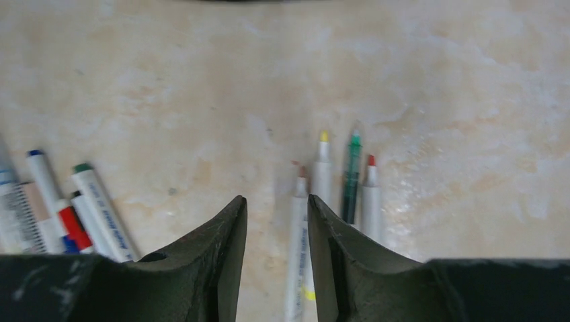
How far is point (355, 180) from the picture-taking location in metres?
0.20

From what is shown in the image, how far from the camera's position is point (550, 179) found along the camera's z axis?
0.18 meters

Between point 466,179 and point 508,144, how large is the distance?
3.4 cm

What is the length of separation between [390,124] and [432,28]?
0.07 meters

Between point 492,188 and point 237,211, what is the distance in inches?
6.51

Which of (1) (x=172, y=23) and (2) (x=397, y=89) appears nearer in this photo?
(2) (x=397, y=89)

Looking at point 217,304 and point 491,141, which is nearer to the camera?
point 217,304

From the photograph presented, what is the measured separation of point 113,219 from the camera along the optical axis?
0.706 feet

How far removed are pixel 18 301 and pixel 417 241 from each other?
201 millimetres

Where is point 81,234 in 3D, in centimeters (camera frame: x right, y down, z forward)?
(-15.2, 5.3, 21.4)

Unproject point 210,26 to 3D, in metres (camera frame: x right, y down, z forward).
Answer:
(-0.054, -0.098, 0.207)

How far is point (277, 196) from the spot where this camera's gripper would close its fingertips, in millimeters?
54

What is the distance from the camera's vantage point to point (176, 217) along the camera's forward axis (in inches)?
8.41

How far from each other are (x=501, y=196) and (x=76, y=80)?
31.4cm

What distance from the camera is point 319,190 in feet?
0.65

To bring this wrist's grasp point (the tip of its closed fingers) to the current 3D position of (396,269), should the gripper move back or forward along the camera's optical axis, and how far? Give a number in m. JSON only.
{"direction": "back", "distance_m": 0.085}

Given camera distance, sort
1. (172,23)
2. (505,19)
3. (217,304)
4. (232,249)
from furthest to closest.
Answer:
(172,23) > (505,19) > (232,249) > (217,304)

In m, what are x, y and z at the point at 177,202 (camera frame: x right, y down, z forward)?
(-0.080, 0.029, 0.213)

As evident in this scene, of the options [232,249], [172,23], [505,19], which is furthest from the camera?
[172,23]

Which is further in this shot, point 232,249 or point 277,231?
point 277,231

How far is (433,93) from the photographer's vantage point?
187 mm

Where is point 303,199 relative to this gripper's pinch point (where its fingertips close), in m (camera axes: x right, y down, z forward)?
(0.016, 0.004, 0.048)

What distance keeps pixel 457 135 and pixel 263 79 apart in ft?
0.44

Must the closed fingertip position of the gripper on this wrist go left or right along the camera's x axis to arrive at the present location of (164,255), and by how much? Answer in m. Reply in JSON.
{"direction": "left", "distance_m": 0.027}

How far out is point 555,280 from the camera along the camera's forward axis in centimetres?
3.3

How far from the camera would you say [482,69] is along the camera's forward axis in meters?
0.18

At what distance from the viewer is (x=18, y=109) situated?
231 mm
